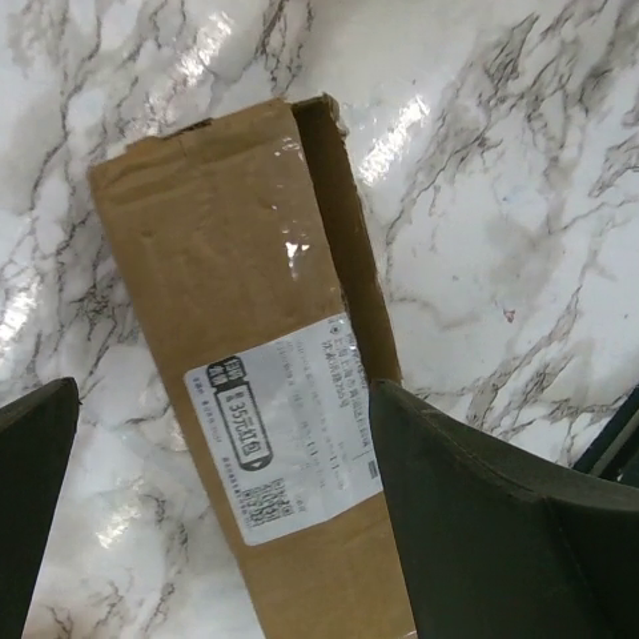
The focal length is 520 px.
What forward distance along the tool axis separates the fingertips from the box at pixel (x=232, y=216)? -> Approximately 5.6 cm
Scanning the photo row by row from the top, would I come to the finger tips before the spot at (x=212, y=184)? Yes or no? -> No
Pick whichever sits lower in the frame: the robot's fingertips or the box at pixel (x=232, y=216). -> The robot's fingertips
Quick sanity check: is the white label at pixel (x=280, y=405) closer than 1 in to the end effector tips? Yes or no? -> No
